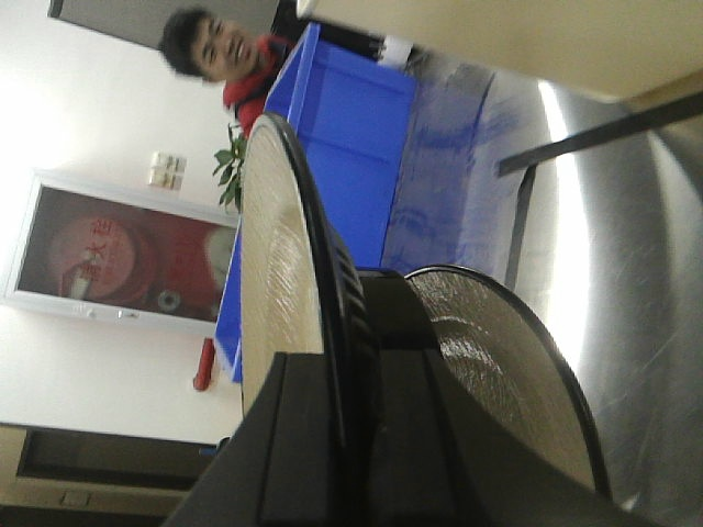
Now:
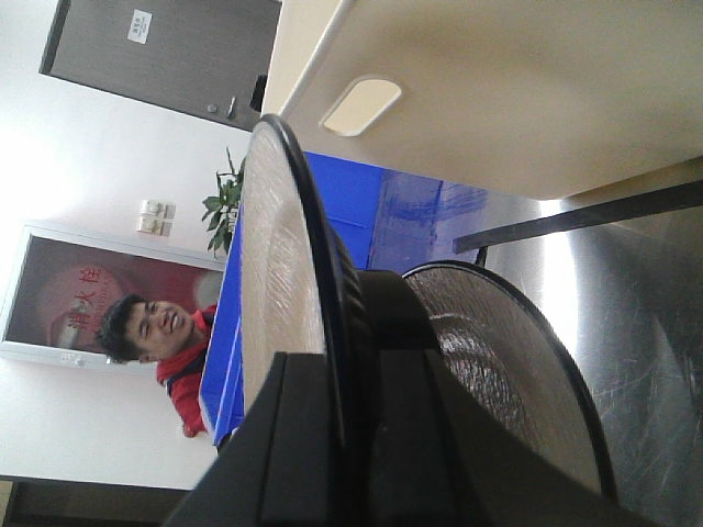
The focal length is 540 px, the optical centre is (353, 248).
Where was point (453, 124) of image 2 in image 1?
out of view
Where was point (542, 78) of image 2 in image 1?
out of view
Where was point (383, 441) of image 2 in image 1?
on the gripper
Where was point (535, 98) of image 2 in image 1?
out of view
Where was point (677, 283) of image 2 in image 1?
out of view
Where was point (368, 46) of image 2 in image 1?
out of view
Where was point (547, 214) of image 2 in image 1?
[616, 118]
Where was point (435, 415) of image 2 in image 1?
on the gripper
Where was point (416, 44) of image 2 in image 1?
out of view
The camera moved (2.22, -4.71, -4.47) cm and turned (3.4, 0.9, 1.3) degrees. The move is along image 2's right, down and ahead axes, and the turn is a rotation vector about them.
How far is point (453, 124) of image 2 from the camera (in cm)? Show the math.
Match in image 1: out of view, so can't triangulate
Estimated depth ≈ 31.8 cm
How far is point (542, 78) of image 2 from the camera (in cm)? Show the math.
Match in image 1: out of view, so can't triangulate
Estimated depth ≈ 26.1 cm
